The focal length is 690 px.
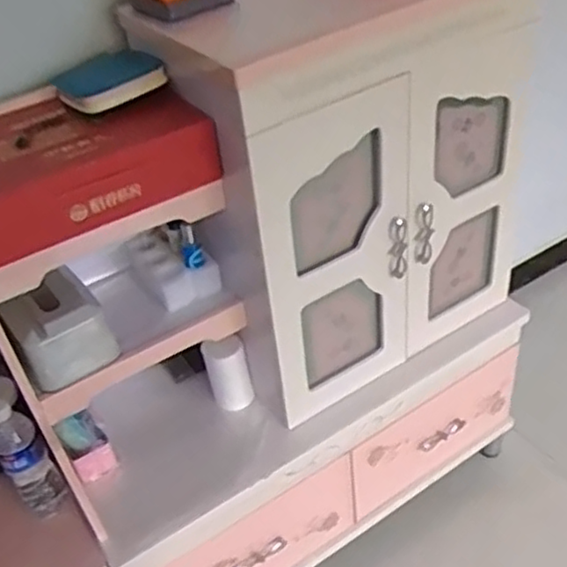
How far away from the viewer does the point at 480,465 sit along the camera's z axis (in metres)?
1.634

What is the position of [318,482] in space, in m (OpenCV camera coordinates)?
(0.062, 0.349, 1.199)

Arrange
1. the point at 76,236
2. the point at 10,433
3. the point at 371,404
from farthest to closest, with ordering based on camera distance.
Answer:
the point at 371,404 > the point at 10,433 > the point at 76,236

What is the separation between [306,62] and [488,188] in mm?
470

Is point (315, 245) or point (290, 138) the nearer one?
point (290, 138)

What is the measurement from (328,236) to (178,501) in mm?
477

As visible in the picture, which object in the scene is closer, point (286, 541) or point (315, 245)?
point (315, 245)

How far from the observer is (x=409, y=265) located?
3.632ft

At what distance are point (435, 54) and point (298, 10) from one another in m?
0.194

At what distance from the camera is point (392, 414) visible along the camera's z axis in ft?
4.056

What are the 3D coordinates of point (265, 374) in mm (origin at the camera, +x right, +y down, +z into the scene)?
(-29, 154, 1155)

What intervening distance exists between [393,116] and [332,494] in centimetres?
68.8

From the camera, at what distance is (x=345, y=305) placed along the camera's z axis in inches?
42.40

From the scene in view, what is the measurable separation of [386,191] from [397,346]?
321 millimetres

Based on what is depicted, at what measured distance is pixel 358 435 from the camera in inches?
47.38

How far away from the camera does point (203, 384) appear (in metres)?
1.257

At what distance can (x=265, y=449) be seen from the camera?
3.783 feet

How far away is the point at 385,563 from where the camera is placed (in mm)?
1493

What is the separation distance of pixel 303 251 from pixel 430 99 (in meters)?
0.270

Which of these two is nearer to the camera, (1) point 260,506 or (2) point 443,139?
(2) point 443,139

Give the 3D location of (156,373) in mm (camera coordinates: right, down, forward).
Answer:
(-226, 160, 1227)

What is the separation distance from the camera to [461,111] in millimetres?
1008

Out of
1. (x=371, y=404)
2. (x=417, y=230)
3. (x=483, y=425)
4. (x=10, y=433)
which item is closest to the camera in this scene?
(x=10, y=433)
